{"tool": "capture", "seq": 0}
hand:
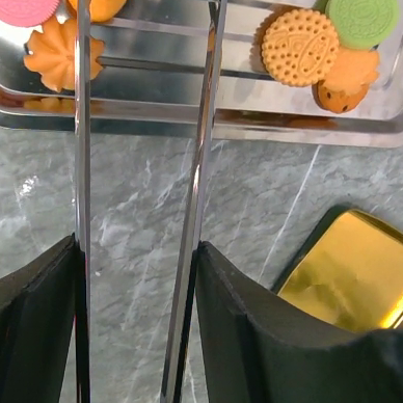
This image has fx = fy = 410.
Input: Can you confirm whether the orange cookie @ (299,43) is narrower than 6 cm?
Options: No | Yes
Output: Yes
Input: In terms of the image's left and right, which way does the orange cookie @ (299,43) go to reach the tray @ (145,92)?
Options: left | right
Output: left
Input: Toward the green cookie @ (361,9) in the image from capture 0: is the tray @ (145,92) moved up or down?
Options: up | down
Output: up
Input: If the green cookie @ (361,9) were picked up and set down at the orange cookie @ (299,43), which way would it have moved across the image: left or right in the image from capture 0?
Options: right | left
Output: left
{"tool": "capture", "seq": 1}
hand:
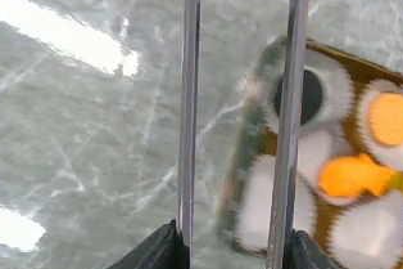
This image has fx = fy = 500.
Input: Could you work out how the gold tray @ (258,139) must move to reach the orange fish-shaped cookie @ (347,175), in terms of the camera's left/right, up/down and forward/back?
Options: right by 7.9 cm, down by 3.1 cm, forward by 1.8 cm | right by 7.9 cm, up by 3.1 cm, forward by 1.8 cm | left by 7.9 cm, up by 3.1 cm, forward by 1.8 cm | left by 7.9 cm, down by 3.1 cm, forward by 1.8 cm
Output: right by 7.9 cm, down by 3.1 cm, forward by 1.8 cm
